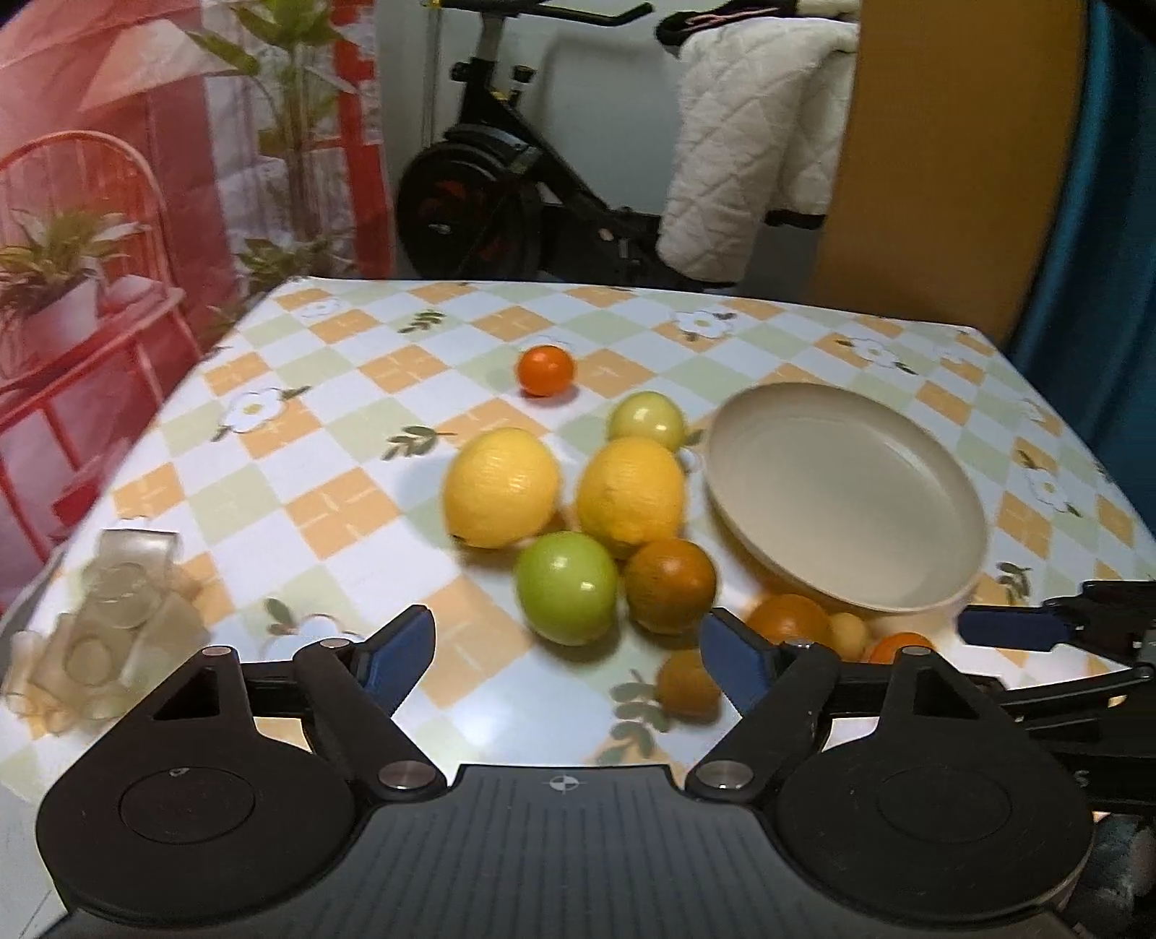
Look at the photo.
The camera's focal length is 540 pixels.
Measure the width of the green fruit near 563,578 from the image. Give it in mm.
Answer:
42
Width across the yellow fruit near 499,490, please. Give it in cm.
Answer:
5.7
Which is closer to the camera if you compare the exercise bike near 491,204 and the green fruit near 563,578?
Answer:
green fruit
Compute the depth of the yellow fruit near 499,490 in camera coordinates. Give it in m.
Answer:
0.247
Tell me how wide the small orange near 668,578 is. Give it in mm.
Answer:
40
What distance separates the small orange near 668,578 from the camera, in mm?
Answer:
221
